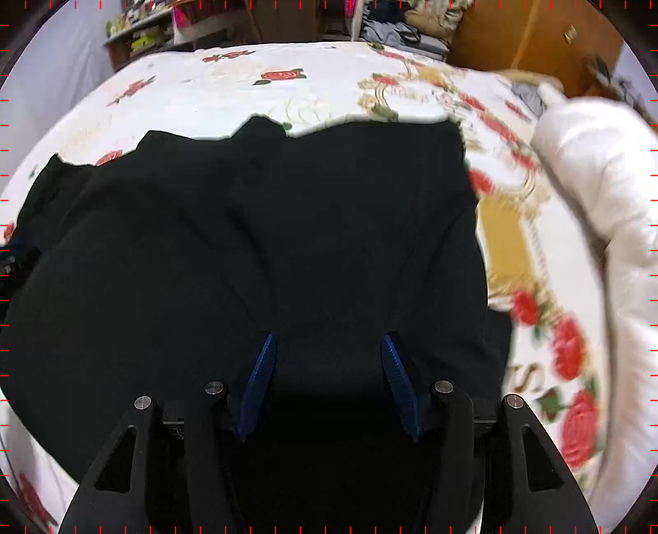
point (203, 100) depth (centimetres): 36.0
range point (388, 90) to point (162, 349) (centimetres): 56.2
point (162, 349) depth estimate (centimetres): 14.6
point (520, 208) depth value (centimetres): 28.8
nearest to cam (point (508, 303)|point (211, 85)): point (508, 303)
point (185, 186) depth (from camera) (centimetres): 19.4
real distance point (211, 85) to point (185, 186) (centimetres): 41.9
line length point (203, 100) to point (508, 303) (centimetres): 59.2
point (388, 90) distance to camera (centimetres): 40.9
